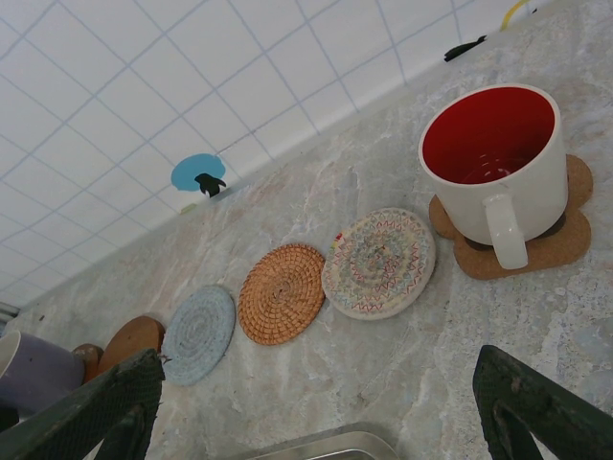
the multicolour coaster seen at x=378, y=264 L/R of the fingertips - right
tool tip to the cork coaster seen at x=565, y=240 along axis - 15.8 cm
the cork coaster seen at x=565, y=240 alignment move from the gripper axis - 17.1 cm to the right; 4.5 cm down
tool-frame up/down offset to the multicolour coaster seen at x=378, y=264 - 9.6 cm down
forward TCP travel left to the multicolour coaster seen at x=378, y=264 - 21.0 cm
